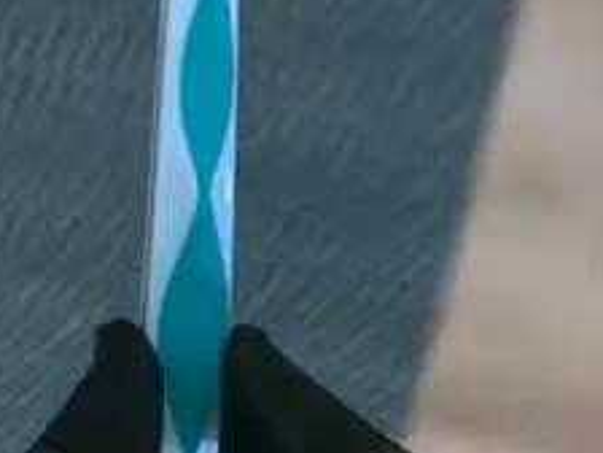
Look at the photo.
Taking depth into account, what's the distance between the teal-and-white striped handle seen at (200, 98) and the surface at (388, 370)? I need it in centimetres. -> 15.1 centimetres
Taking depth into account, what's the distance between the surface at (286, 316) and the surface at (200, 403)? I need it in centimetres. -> 13.9 centimetres
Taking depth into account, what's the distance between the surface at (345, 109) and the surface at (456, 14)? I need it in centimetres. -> 3.2 centimetres
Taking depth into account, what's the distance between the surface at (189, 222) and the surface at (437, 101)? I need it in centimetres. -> 12.6 centimetres
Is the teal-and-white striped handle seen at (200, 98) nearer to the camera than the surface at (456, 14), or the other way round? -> the teal-and-white striped handle seen at (200, 98)
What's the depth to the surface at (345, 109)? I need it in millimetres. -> 217 millimetres
